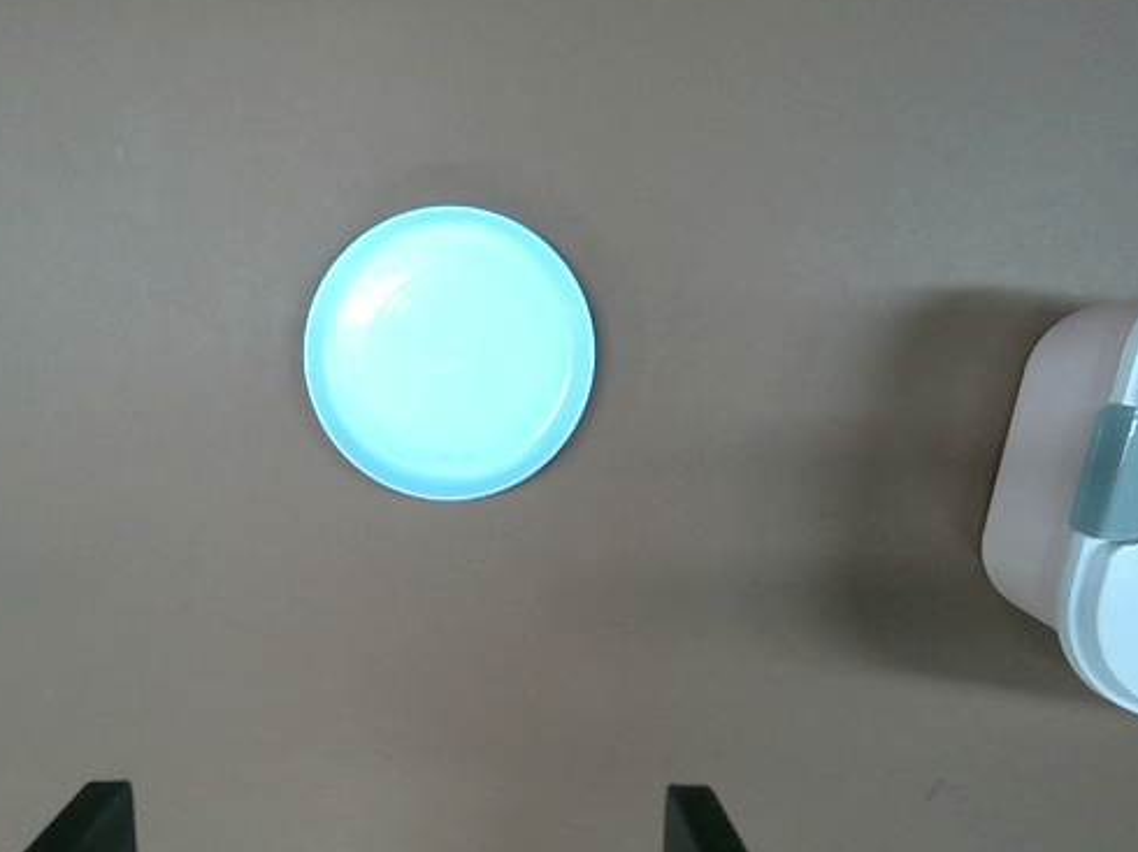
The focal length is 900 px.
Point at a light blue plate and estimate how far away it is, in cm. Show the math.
Location: (451, 328)
Edges: (449, 207), (449, 500)
Apparent size = 500 − 207 = 293 px
Actual size ≈ 18.5 cm
Distance = focal length × actual size ÷ apparent size = 900 × 18.5 ÷ 293 = 56.8 cm
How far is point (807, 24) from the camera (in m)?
0.546
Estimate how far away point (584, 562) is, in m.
0.608
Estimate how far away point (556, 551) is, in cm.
60.7
